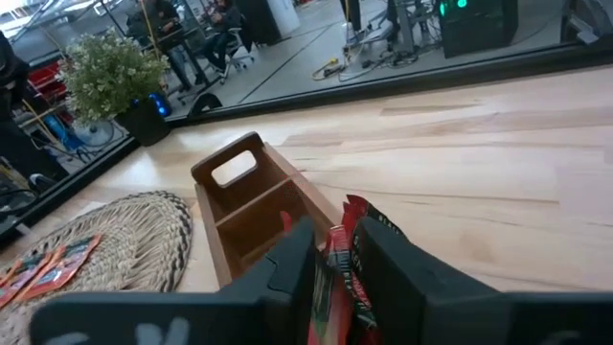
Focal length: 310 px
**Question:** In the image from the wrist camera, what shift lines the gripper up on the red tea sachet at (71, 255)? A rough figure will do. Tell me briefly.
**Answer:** 28cm left and 16cm down, then it's aligned.

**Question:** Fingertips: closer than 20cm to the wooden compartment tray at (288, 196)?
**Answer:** yep

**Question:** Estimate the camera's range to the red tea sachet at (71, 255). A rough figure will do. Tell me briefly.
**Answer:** 35cm or so.

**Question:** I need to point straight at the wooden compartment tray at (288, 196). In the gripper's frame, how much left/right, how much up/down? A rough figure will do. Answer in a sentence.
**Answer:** Shift 2cm left and 4cm down.

